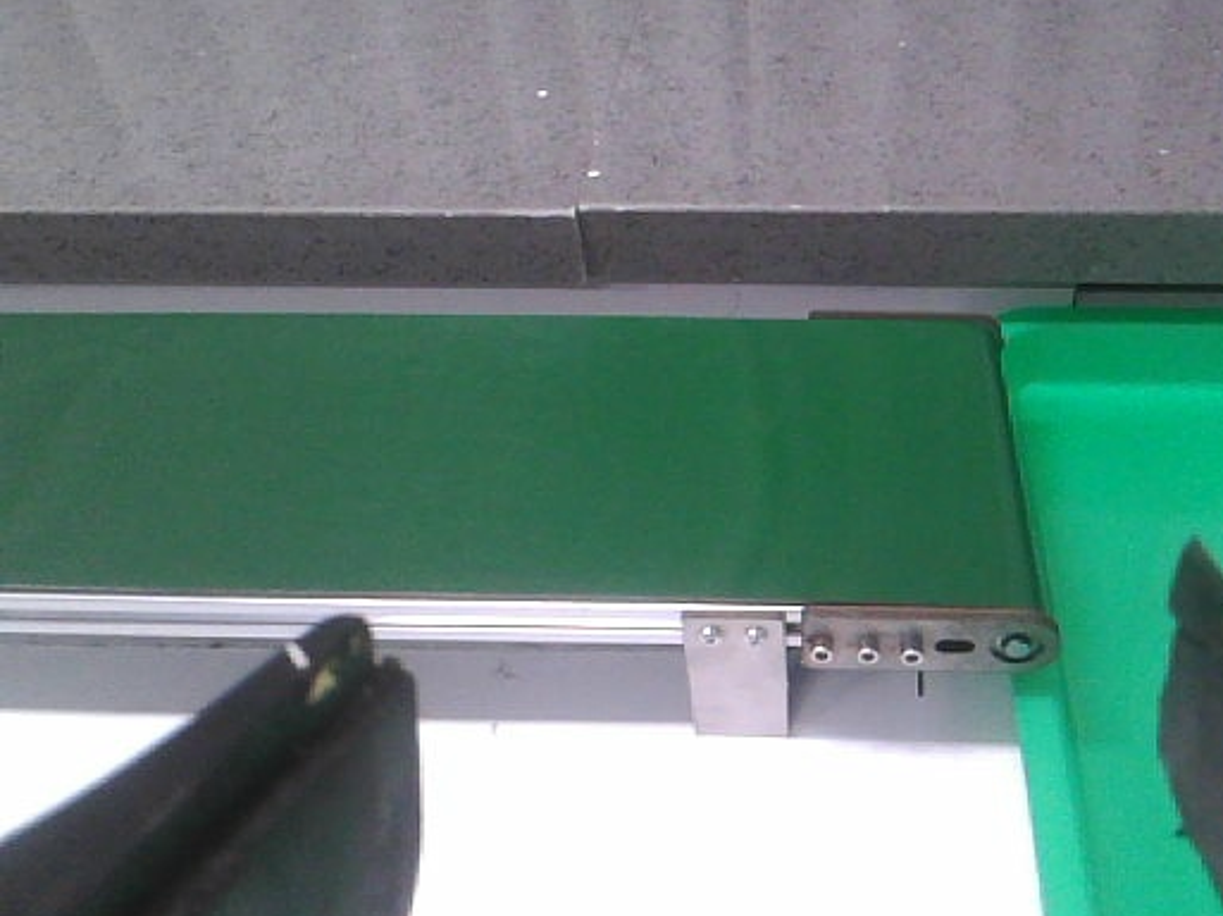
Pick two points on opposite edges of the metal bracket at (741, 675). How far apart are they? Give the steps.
Actual size: about 3.3 cm
Edge pixels: (690, 675), (787, 675)
Size in the image = 787 - 690 = 97 px
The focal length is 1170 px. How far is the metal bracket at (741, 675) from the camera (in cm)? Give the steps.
Depth = focal length * actual size / size in the image = 1170 * 3.3 / 97 = 39.8 cm
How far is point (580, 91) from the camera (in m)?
0.603
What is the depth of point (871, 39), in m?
0.642
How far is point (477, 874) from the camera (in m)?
0.385
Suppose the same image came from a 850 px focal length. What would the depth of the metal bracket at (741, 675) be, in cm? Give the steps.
Depth = focal length * actual size / size in the image = 850 * 3.3 / 97 = 28.9 cm
